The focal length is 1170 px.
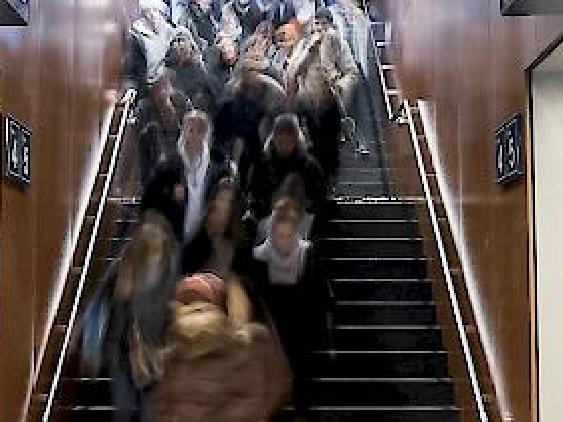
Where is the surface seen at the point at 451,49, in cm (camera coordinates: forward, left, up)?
(735, -107, 102)

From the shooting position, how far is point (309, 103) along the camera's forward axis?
8.66 meters

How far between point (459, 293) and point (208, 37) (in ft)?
20.8

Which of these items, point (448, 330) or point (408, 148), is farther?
point (408, 148)

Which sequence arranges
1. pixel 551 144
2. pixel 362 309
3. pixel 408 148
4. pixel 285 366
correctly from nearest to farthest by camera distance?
pixel 551 144, pixel 285 366, pixel 362 309, pixel 408 148

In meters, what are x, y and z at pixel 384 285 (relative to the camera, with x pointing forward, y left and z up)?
(8.18, -0.72, -0.52)

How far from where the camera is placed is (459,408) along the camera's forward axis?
22.7 ft

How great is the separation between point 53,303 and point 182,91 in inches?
156

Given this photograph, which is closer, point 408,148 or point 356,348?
point 356,348

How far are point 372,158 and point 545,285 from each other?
583cm

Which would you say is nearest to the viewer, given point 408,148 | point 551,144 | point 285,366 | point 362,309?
point 551,144

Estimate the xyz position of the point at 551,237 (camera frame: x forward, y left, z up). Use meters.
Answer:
(5.25, -1.21, -0.12)

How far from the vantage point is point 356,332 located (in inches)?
300

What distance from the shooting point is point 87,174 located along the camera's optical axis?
7898mm

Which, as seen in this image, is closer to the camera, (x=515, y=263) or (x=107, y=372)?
(x=515, y=263)

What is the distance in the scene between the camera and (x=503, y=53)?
577cm

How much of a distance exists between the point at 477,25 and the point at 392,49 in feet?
16.6

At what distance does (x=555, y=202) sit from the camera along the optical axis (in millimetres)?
5274

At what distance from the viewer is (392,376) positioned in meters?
7.33

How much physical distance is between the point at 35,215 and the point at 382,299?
113 inches

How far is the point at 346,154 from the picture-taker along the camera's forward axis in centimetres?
1089

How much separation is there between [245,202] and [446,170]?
4.84 ft

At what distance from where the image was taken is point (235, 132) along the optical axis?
8671 millimetres
